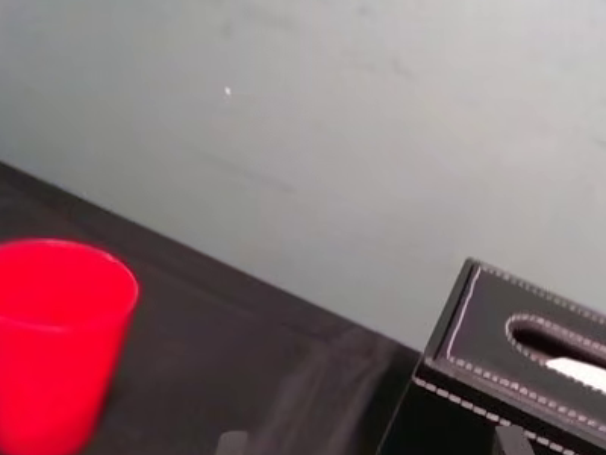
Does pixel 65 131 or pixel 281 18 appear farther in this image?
pixel 65 131

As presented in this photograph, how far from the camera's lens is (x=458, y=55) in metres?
0.627

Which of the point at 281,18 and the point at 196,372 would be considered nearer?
the point at 196,372

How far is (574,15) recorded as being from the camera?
579 millimetres

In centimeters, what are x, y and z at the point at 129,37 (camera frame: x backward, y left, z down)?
(-75.0, 21.0, -23.0)

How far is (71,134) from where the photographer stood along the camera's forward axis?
824 mm

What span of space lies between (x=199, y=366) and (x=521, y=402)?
0.615 feet

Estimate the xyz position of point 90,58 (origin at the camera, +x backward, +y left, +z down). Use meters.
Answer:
(-0.778, 0.267, -0.212)

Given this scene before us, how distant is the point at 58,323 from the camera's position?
28.5 cm

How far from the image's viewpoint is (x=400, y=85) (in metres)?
0.655

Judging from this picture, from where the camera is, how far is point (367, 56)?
65.9cm

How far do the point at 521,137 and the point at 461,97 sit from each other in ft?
0.251

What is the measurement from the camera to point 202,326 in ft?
1.239

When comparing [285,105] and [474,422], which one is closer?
[474,422]

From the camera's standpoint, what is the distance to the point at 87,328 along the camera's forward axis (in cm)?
22.2

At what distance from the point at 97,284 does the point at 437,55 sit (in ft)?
1.565

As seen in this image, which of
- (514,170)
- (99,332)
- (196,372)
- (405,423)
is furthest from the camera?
(514,170)

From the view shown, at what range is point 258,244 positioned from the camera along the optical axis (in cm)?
77.8

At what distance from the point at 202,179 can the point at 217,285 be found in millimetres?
374

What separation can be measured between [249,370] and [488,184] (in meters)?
0.406

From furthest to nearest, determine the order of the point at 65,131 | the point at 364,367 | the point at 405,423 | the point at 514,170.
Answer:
the point at 65,131 → the point at 514,170 → the point at 364,367 → the point at 405,423

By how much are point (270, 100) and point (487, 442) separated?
544 mm

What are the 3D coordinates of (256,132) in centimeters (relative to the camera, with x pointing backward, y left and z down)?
(-73.1, 5.5, -11.3)
